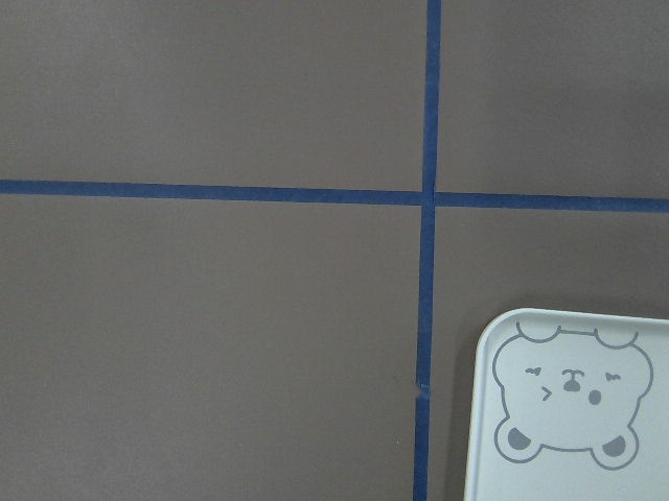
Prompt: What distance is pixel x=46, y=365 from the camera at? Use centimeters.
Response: 34.7 cm

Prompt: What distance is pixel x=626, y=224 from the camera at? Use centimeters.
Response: 34.5 cm

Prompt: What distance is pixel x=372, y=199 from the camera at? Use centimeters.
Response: 34.6 cm

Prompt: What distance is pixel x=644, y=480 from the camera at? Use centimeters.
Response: 34.2 cm

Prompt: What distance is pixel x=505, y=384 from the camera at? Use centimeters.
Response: 34.3 cm

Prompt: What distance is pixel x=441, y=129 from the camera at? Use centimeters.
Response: 34.5 cm

